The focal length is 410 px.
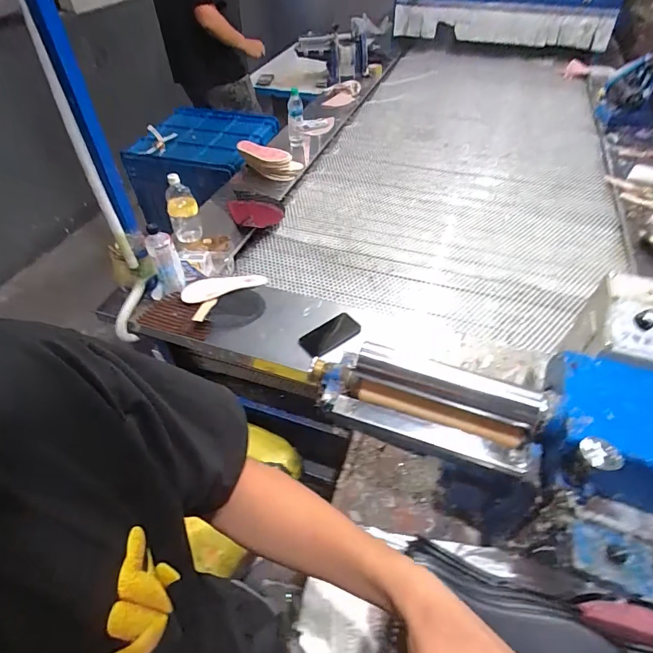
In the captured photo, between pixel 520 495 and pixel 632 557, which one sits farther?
pixel 520 495

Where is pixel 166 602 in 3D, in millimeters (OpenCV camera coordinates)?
(-106, 183, 270)

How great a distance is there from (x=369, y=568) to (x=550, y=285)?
1153 mm

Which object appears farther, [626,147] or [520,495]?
[626,147]

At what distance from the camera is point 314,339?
1.044 metres

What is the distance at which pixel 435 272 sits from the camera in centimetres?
128.6

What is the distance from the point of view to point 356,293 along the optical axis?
124.5 centimetres

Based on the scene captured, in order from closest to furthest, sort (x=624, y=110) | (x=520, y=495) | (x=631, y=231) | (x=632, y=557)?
(x=632, y=557) < (x=520, y=495) < (x=631, y=231) < (x=624, y=110)

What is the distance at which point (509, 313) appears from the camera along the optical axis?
1176 mm

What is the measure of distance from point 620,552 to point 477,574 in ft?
0.550

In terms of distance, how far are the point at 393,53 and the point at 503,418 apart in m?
2.536

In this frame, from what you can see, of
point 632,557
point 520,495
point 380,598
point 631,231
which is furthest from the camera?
point 631,231

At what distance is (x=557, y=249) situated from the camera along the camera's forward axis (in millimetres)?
1318

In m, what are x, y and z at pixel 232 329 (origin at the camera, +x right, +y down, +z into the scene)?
(-0.253, 0.008, 1.093)

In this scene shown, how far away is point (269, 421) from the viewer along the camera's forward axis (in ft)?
4.075

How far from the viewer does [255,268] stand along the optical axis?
1320 mm

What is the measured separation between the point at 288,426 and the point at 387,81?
204.4 cm

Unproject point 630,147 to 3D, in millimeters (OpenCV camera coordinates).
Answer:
(1316, -774, 1762)

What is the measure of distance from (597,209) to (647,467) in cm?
130.4

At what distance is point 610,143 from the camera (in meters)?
1.839

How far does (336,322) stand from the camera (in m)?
1.075

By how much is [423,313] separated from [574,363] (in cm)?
61.1

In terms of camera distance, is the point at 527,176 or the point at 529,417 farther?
the point at 527,176
